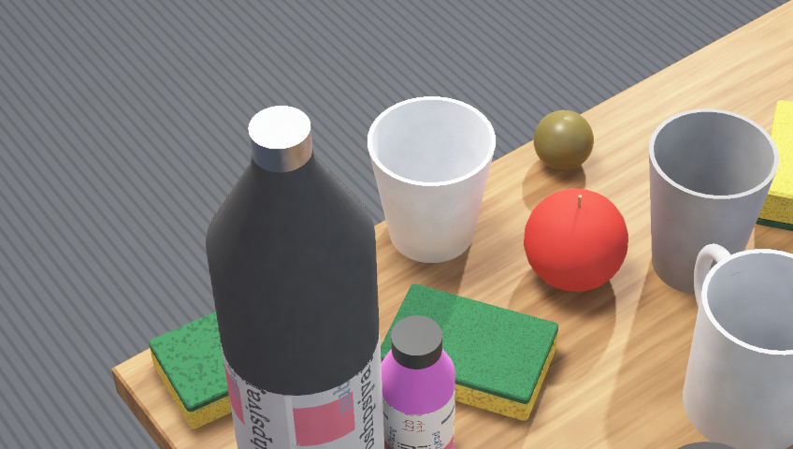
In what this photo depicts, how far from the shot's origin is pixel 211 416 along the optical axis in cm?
102.0

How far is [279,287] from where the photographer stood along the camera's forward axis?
0.79 metres

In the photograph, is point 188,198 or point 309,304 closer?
point 309,304

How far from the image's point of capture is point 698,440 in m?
1.01

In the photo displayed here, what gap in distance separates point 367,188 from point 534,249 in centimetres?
112.5

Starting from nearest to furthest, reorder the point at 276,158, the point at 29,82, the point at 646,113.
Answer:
the point at 276,158
the point at 646,113
the point at 29,82

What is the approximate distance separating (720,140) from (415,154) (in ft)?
0.70

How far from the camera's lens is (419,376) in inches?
36.42

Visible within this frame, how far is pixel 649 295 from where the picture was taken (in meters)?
1.09

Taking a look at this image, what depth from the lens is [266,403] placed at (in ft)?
2.81

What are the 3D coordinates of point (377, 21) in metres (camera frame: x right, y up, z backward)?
(-0.029, 0.310, -2.422)

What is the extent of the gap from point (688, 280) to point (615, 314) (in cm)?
5.5

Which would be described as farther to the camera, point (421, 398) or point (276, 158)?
point (421, 398)

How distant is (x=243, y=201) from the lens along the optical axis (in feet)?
2.57

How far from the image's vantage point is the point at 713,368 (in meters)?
0.96

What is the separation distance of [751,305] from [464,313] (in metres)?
0.19

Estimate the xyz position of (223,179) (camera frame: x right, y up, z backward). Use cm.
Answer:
(-24.1, 6.3, -219.7)
